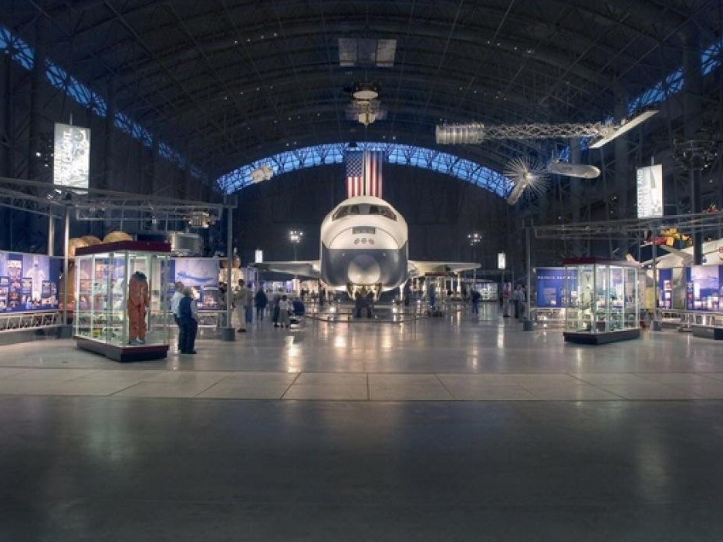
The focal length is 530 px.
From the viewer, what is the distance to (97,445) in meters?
5.17

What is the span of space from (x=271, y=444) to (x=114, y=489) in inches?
61.5

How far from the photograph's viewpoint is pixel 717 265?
1802 centimetres

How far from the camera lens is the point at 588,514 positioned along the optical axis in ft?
11.9

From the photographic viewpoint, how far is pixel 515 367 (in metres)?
10.5

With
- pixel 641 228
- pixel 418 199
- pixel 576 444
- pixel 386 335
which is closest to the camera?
pixel 576 444

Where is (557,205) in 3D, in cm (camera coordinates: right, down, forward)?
(1753, -586, 4737)

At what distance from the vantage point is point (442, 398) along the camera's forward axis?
298 inches

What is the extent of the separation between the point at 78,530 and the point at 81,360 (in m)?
8.90

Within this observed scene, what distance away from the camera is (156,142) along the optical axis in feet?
127

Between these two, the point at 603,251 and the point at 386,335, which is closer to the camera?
the point at 386,335

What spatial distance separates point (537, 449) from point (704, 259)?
21654 millimetres

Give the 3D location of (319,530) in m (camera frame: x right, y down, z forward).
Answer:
(-0.27, 1.66, 3.40)

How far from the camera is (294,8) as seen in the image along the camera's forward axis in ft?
104

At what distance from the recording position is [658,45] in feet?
90.5

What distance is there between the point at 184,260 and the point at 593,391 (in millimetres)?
14592

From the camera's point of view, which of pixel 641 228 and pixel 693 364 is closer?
pixel 693 364

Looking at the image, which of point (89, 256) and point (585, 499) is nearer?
point (585, 499)

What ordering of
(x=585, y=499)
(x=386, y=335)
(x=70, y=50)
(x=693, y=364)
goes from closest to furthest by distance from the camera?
(x=585, y=499) → (x=693, y=364) → (x=386, y=335) → (x=70, y=50)

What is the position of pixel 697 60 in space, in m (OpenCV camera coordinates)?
(16.62, -10.40, 26.16)

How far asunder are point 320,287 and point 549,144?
23.3 metres

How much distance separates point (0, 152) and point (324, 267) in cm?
1557

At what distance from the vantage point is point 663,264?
25.6 m
